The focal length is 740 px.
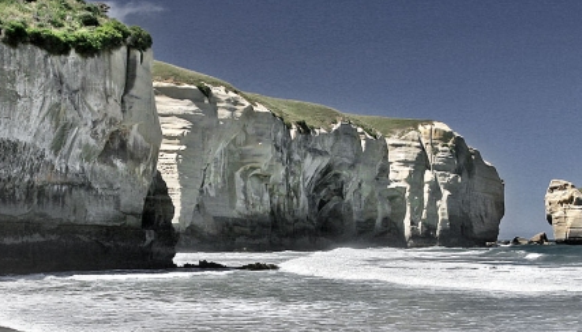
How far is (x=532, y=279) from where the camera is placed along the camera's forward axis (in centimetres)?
2146

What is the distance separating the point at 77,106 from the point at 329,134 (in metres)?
32.6

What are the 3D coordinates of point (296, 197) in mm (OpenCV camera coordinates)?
(381, 2384, 55013)

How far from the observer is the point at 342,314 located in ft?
42.4

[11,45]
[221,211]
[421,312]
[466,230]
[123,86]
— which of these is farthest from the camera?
[466,230]

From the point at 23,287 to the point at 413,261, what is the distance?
2282 centimetres

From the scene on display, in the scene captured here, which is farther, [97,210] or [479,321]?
[97,210]

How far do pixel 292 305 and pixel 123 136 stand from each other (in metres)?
16.4

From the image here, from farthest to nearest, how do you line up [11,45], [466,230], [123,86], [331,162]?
[466,230] > [331,162] > [123,86] > [11,45]

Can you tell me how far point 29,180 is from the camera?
25240mm

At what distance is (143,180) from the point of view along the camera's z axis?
98.5 ft

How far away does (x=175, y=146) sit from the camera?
136 feet

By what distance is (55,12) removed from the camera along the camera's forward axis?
91.7 feet

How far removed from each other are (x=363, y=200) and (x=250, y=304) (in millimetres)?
48328

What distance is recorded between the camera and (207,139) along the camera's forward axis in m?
43.7

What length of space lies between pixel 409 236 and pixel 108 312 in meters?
54.2

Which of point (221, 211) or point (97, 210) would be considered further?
point (221, 211)

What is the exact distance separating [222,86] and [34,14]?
21.4 meters

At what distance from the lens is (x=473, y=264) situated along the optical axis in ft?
110

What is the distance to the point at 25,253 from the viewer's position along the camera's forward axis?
2506 centimetres

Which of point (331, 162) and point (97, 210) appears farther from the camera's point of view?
point (331, 162)

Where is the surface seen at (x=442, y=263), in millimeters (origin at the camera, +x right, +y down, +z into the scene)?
(7121, 4612, 35274)

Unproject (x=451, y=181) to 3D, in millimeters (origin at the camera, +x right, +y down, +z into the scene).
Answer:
(14611, 1459, 68410)
